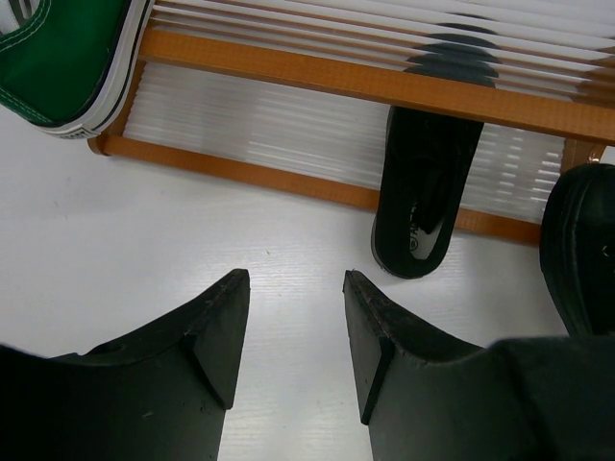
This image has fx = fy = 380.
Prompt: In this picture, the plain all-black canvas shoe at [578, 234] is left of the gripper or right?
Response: right

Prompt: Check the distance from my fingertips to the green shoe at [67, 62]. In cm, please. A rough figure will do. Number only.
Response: 18

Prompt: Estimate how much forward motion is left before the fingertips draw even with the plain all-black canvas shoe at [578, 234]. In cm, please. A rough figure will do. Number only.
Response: 9

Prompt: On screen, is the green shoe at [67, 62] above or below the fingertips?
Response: above

